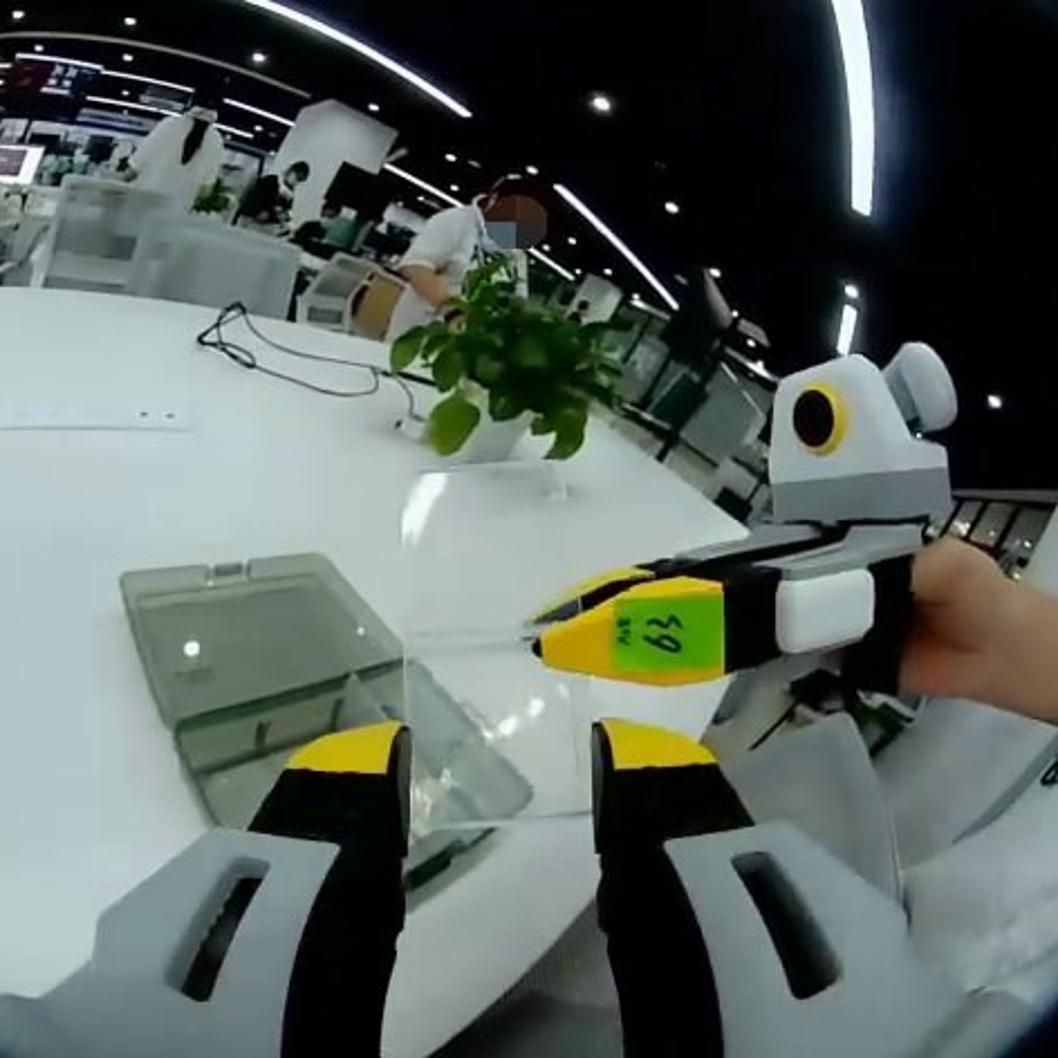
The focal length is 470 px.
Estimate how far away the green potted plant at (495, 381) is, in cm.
68.6
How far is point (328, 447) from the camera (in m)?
0.570
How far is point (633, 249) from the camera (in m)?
4.640
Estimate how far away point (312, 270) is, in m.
2.501
